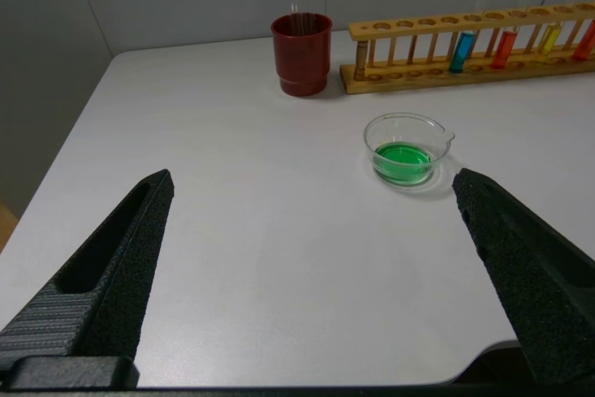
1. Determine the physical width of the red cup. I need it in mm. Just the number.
73
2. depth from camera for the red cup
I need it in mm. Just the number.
463
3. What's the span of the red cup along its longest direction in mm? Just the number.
113
